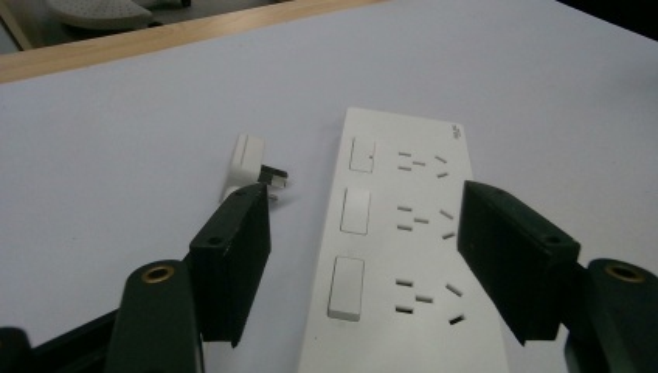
How far is the point at [332, 227] from where the picture was taken?
17.4 cm
Which is farther from the spot the photo was taken from, the point at [151, 24] or the point at [432, 277]?
the point at [151, 24]
Is the point at [495, 94] further away from the camera than the point at [253, 27]? Answer yes or no.
no
